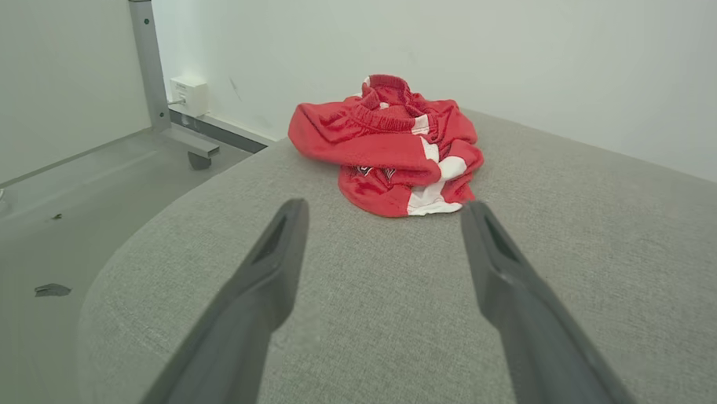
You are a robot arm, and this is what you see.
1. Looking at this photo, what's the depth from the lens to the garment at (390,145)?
35.0 cm
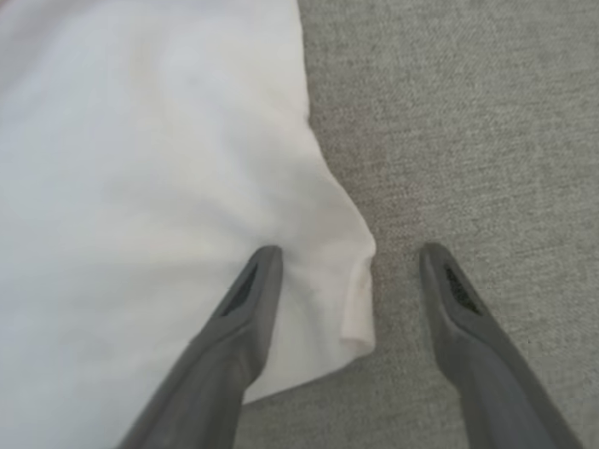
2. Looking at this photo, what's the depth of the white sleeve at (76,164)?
10.5 cm
